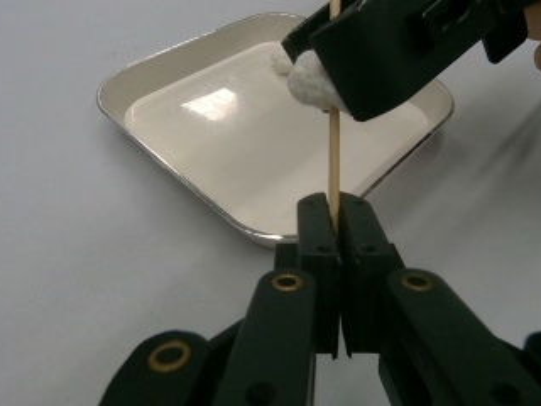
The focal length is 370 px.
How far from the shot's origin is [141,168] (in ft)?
0.610

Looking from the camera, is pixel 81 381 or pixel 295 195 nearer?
pixel 81 381

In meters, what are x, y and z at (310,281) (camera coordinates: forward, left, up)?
(0.069, -0.008, -0.015)

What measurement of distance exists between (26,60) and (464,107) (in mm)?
283

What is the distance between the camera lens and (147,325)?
0.135m

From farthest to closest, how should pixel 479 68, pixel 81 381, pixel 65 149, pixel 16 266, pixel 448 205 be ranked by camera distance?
pixel 479 68 > pixel 65 149 > pixel 448 205 > pixel 16 266 > pixel 81 381

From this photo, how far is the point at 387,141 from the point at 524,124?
0.298ft

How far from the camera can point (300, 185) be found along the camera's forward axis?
177 millimetres

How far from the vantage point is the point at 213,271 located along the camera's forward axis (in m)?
0.150

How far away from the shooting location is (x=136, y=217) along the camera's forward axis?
0.167m

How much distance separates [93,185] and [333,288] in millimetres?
144

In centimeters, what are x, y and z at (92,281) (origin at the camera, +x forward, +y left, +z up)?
(14.7, 6.9, -3.1)

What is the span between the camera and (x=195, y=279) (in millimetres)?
147

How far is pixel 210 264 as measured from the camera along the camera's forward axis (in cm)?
15.1

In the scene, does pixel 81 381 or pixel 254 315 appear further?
pixel 81 381

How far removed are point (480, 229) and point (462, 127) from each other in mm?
74

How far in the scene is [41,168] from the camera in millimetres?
185

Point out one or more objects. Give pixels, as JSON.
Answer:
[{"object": "thin wooden skewer", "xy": [335, 156]}]
